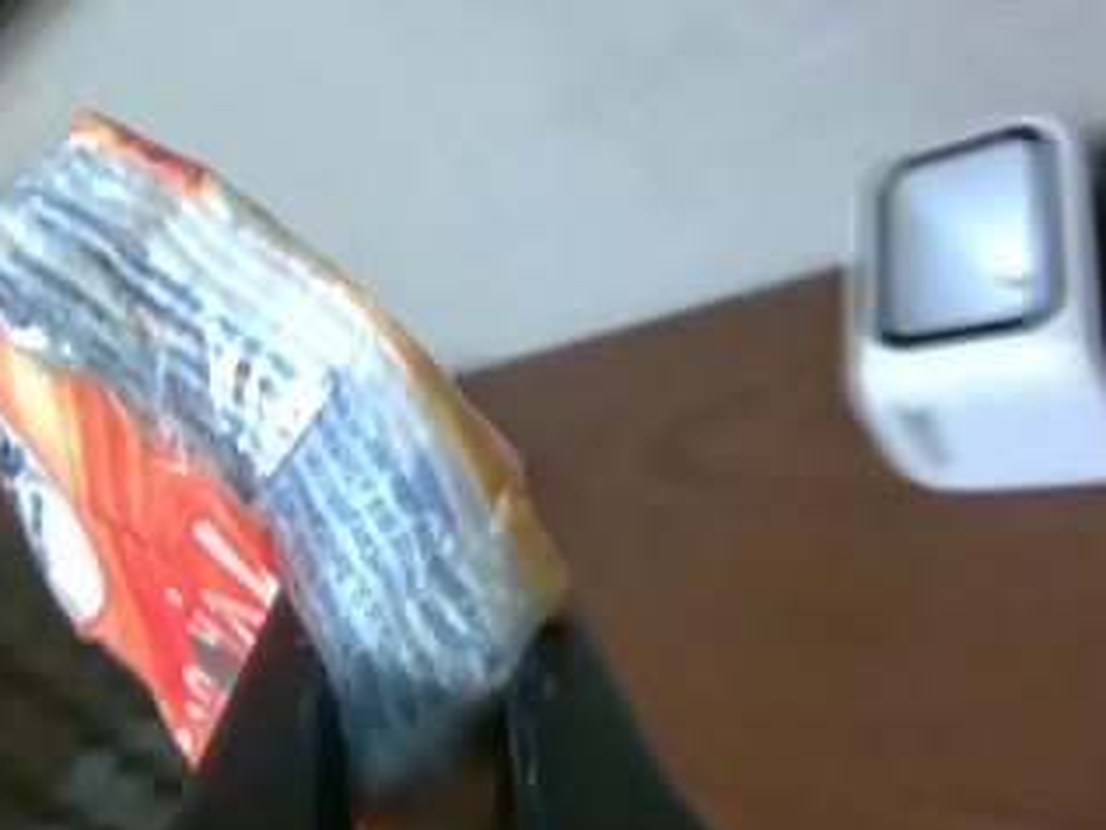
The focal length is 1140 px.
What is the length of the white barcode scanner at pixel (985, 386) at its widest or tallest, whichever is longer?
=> 5.2 in.
